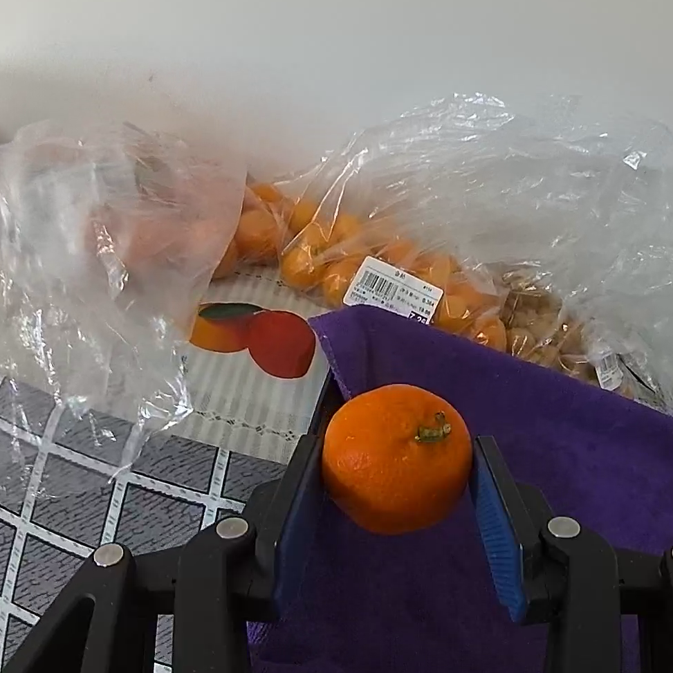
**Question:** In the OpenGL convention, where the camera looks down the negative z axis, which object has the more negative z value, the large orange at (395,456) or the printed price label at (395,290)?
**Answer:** The printed price label

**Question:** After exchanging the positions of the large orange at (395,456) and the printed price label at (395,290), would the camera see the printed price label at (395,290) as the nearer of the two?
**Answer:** Yes

